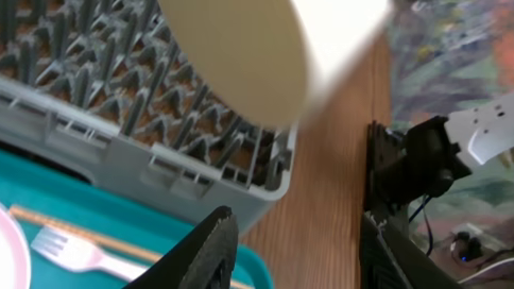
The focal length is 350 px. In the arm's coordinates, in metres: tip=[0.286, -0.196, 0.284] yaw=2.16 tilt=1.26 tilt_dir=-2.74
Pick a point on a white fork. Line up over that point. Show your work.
White fork: at (68, 250)
Where the gripper would land: below the picture
Error right in the picture ≈ -0.062 m
Error up in the picture ≈ 0.066 m
Picture right, in the arm's axes = (cos(yaw), sin(yaw)) = (cos(2.16), sin(2.16)) = (-0.556, 0.831)
Picture up, in the arm's axes = (-sin(yaw), cos(yaw)) = (-0.831, -0.556)
Move = error right × picture right + error up × picture up = -0.062 × (-0.556, 0.831) + 0.066 × (-0.831, -0.556) = (-0.020, -0.088) m
Goal = tip + move = (0.286, -0.196) + (-0.020, -0.088) = (0.266, -0.284) m
Length of the move = √((-0.020)² + (-0.088)²) = 0.090 m
Already lined up (within 0.02 m)? 0.090 ≥ 0.02, so no
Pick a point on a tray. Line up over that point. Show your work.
Tray: at (23, 184)
Where the gripper would land: below the picture
Error right in the picture ≈ -0.119 m
Error up in the picture ≈ 0.115 m
Picture right, in the arm's axes = (cos(yaw), sin(yaw)) = (cos(2.16), sin(2.16)) = (-0.556, 0.831)
Picture up, in the arm's axes = (-sin(yaw), cos(yaw)) = (-0.831, -0.556)
Move = error right × picture right + error up × picture up = -0.119 × (-0.556, 0.831) + 0.115 × (-0.831, -0.556) = (-0.029, -0.163) m
Goal = tip + move = (0.286, -0.196) + (-0.029, -0.163) = (0.257, -0.359) m
Length of the move = √((-0.029)² + (-0.163)²) = 0.166 m
Already lined up (within 0.02 m)? 0.166 ≥ 0.02, so no
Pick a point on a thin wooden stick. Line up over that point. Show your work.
Thin wooden stick: at (33, 217)
Where the gripper would land: below the picture
Error right in the picture ≈ -0.099 m
Error up in the picture ≈ 0.088 m
Picture right, in the arm's axes = (cos(yaw), sin(yaw)) = (cos(2.16), sin(2.16)) = (-0.556, 0.831)
Picture up, in the arm's axes = (-sin(yaw), cos(yaw)) = (-0.831, -0.556)
Move = error right × picture right + error up × picture up = -0.099 × (-0.556, 0.831) + 0.088 × (-0.831, -0.556) = (-0.018, -0.131) m
Goal = tip + move = (0.286, -0.196) + (-0.018, -0.131) = (0.268, -0.327) m
Length of the move = √((-0.018)² + (-0.131)²) = 0.132 m
Already lined up (within 0.02 m)? 0.132 ≥ 0.02, so no
